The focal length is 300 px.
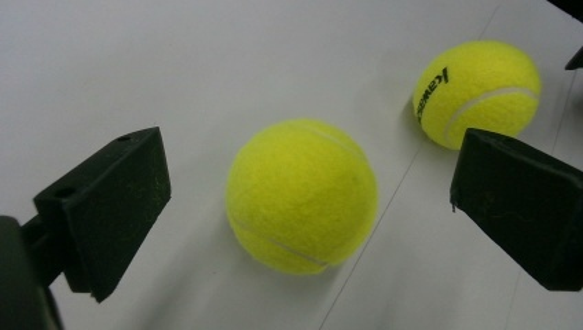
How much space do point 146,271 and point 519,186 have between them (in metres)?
0.145

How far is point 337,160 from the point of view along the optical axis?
0.359ft

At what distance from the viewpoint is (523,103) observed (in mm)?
158

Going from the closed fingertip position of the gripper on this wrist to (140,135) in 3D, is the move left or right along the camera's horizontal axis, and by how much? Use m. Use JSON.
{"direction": "left", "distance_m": 0.047}

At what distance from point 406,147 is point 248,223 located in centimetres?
13.4

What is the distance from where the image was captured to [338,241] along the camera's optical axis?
10.8 cm

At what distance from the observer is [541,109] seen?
25.2cm

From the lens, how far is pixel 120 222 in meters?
0.069

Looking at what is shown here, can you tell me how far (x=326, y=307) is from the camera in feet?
0.492

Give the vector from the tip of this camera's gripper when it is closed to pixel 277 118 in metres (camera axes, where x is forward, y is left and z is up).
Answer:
(0.078, 0.014, 0.024)

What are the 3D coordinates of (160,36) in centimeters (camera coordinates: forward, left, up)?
(18.7, 8.3, 8.1)

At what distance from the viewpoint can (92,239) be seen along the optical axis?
6.1 centimetres

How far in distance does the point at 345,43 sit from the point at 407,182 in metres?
0.114

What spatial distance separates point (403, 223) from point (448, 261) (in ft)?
0.113

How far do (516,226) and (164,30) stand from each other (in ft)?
0.676

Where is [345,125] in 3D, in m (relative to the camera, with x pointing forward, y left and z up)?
(0.196, -0.036, 0.026)

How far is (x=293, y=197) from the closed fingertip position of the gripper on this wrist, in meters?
0.017

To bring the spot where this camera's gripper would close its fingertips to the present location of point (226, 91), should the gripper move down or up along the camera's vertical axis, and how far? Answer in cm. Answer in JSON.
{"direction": "up", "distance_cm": 4.1}

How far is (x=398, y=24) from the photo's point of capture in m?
0.249

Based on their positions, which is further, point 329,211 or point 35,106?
point 35,106

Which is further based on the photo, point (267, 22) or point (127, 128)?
point (267, 22)

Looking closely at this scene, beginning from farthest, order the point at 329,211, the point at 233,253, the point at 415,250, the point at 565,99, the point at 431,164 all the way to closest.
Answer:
the point at 565,99
the point at 431,164
the point at 415,250
the point at 233,253
the point at 329,211

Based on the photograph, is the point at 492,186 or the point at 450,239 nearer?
the point at 492,186

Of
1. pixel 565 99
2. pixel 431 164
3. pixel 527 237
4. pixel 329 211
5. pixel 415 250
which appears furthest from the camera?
pixel 565 99

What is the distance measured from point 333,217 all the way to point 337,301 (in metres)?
0.071

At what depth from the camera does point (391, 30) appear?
9.59 inches

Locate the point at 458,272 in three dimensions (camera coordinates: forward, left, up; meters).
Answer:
(0.175, -0.099, -0.064)
